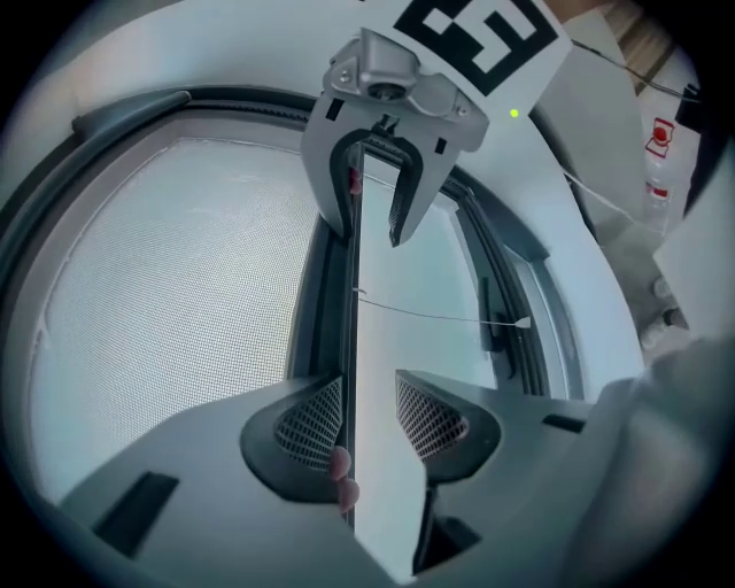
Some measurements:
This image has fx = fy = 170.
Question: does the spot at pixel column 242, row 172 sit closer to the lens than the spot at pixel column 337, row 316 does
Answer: No.

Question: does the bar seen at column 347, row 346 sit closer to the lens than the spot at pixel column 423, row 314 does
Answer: Yes.

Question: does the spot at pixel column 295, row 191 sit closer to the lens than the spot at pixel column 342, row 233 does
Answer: No.

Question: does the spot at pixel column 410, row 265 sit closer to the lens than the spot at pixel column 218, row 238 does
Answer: No.

